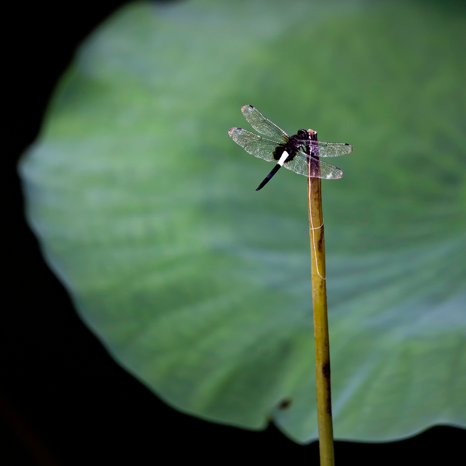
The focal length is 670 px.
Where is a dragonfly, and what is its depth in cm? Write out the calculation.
Position in the image: (288, 148)
Edges: (231, 128), (342, 171)
Span in pixels = sqrt((342 - 231)^2 + (171 - 128)^2) = 119 px
Real span ≈ 7.2 cm
Distance from the camera = focal length * real span / span in pixels = 670 * 7.2 / 119 = 40.5 cm
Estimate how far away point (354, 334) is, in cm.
48.9
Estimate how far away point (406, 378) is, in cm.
45.4
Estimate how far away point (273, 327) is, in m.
0.518
